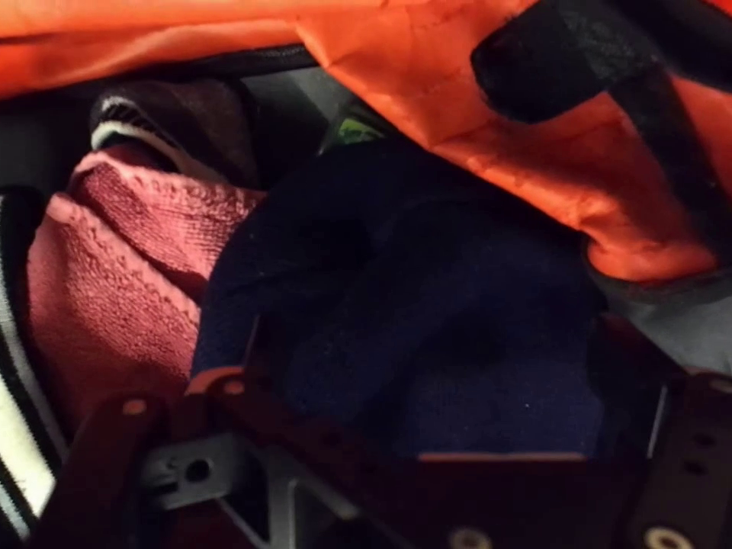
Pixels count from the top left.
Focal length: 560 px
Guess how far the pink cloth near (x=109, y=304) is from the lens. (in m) The pink cloth near (x=109, y=304) sits about 0.214 m away.
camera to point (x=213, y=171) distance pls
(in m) Estimated at 0.226 m.
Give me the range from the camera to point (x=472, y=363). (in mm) 192 mm.
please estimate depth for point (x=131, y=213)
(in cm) Estimated at 21.1 cm.
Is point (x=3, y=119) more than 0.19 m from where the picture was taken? Yes
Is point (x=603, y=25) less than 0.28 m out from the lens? Yes
